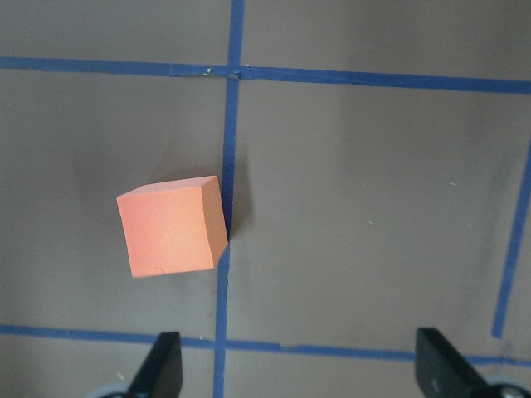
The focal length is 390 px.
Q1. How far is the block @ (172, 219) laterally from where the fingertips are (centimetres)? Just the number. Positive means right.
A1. -7.8

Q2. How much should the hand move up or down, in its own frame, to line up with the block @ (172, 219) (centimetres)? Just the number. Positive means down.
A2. -3.4

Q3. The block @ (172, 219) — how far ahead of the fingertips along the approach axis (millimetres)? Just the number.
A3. 106

